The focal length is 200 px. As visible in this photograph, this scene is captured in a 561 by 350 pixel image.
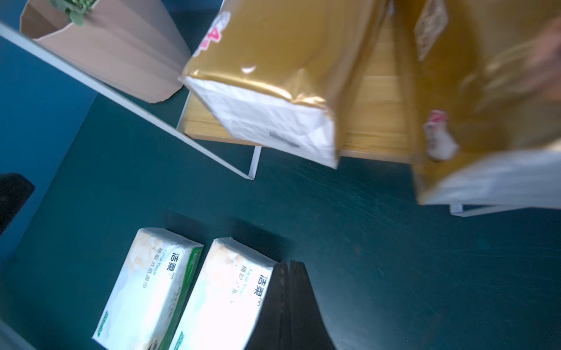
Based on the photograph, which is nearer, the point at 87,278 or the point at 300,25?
the point at 300,25

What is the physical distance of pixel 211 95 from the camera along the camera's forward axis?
0.319 feet

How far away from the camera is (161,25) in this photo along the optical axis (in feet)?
1.070

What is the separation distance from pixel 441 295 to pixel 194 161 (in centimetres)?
40.1

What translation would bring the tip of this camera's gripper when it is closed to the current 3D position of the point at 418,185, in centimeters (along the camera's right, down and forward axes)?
(7.7, -4.1, 1.5)

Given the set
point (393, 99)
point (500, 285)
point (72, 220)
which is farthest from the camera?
point (72, 220)

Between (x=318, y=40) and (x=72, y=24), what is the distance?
0.369m

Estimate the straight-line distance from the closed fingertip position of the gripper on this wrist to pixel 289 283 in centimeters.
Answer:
2.2

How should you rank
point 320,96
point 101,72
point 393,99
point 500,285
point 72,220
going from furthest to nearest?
point 72,220, point 101,72, point 500,285, point 393,99, point 320,96

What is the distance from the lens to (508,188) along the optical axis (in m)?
0.080

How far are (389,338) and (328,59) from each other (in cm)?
28.9

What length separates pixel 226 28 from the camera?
9.2 cm

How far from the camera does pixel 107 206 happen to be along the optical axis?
384 millimetres

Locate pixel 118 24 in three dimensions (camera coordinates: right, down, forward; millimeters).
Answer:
(-231, -191, 280)

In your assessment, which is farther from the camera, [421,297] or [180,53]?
[180,53]

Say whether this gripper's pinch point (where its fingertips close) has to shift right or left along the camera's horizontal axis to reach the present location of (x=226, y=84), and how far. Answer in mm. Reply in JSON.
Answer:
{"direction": "left", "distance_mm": 24}

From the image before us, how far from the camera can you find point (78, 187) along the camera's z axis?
1.372ft

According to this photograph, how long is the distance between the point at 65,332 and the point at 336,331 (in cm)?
43.8

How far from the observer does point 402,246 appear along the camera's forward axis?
250 mm

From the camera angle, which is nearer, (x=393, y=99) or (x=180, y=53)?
(x=393, y=99)

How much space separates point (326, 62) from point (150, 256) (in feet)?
1.037

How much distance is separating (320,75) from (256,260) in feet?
0.726

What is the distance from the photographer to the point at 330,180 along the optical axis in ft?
0.972

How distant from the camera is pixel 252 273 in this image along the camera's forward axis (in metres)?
0.234

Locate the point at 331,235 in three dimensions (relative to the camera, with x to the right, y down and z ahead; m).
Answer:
(0.072, 0.088, 0.274)

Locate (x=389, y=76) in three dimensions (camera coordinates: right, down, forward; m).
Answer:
(0.081, -0.063, 0.145)

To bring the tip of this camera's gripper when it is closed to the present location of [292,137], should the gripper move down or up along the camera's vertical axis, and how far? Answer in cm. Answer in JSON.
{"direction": "up", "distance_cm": 6.6}
